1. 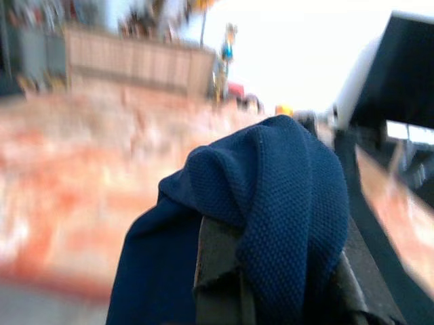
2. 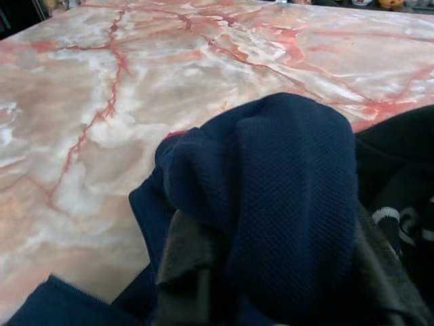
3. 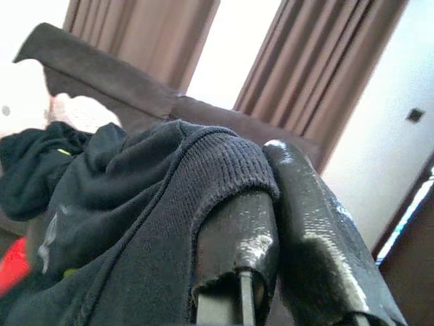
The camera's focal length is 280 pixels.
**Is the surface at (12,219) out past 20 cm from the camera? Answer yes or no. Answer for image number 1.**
yes

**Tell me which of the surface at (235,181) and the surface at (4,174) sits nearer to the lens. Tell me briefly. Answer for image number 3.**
Going with the surface at (235,181).

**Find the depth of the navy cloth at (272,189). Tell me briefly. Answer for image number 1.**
Looks like 5.6 cm.

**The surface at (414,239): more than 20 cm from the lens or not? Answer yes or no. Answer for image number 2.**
no

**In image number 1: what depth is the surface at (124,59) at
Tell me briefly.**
About 120.3 cm.

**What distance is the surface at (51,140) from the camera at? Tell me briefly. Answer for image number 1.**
46.0 cm from the camera.

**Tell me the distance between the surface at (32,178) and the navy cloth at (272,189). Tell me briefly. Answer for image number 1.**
Just about 38.0 cm.

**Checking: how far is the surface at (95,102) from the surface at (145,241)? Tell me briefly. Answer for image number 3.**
Around 120.8 cm.

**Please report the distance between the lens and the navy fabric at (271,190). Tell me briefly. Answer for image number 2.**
Maybe 5.4 cm.

